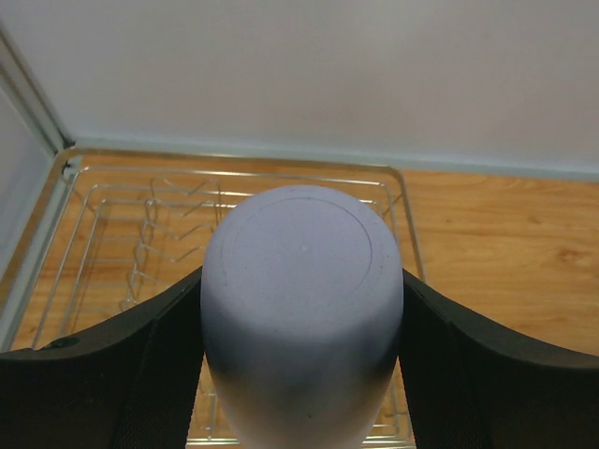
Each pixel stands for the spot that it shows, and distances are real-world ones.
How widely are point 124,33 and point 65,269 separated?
0.298 meters

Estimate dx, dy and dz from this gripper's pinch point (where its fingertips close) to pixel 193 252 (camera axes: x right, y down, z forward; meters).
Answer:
(-0.148, 0.012, 0.333)

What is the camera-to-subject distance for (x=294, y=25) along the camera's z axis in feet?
1.412

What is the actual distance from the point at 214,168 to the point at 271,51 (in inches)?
7.53

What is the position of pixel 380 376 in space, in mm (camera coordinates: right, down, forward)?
(21, 43, 104)

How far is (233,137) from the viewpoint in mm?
583

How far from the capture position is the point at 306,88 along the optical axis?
1.654 ft

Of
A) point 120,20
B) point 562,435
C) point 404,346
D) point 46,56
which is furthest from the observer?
point 46,56

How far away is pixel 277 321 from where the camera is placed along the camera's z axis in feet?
0.289

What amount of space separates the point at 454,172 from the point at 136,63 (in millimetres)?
506

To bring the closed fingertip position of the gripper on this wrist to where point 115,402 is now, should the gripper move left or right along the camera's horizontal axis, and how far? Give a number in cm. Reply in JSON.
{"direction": "left", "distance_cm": 3.4}

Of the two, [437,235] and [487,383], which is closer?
[487,383]

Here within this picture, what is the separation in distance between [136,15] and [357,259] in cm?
45.7

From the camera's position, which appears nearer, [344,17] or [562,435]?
[562,435]

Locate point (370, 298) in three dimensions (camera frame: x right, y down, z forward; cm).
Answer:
(1.6, 1.8, 9.4)

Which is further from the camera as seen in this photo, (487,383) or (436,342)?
(436,342)

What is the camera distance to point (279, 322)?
3.46 inches

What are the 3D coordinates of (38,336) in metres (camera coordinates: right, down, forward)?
(-0.300, 0.123, 0.405)

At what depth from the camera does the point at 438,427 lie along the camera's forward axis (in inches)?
3.88

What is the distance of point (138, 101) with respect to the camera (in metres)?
0.521

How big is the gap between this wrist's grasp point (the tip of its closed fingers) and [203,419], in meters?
0.314

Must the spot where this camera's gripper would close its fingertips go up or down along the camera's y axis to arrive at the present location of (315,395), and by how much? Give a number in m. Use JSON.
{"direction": "down", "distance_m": 0.023}

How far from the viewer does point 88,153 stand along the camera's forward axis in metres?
0.533

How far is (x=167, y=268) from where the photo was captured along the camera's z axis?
466mm

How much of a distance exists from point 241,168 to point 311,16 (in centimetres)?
23.5

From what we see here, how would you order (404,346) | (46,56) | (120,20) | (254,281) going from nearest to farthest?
1. (254,281)
2. (404,346)
3. (120,20)
4. (46,56)

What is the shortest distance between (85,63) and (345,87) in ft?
1.126
